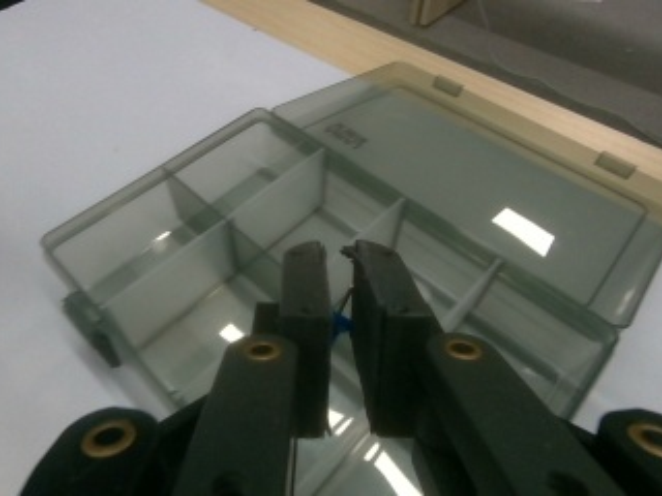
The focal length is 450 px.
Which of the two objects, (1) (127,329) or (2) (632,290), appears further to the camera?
(2) (632,290)

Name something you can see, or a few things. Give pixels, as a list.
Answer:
- open box (170,249)

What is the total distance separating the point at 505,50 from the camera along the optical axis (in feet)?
5.294

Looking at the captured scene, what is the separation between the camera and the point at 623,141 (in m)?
0.330

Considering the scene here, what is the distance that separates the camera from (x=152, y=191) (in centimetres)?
21.3

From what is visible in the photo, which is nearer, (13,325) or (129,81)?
(13,325)

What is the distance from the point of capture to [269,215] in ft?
0.721

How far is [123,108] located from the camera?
303mm

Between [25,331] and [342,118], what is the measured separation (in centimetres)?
22.1

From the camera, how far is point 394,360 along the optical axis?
0.076 meters

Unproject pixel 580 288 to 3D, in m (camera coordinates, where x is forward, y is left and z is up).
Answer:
(0.231, -0.122, -0.020)

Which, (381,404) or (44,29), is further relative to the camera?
(44,29)

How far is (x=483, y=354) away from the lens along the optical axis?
2.73 inches

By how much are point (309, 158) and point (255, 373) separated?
6.57 inches

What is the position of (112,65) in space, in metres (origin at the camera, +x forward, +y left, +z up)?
(0.331, 0.167, 0.140)

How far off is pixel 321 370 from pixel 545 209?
225mm

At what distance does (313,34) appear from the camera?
0.408 metres

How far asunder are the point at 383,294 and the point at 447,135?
0.777ft
